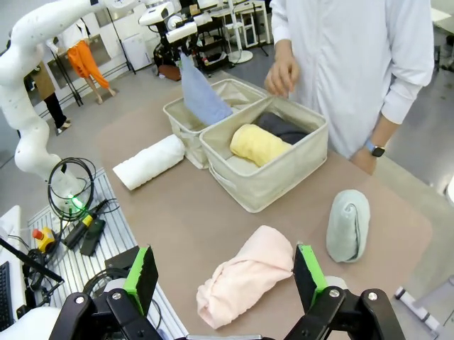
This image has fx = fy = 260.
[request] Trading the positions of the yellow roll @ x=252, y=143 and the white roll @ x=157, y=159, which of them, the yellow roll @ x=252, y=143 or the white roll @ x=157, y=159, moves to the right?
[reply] the white roll
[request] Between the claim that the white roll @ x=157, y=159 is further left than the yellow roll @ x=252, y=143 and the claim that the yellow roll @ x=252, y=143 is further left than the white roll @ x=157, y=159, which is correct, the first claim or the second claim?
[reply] the first claim
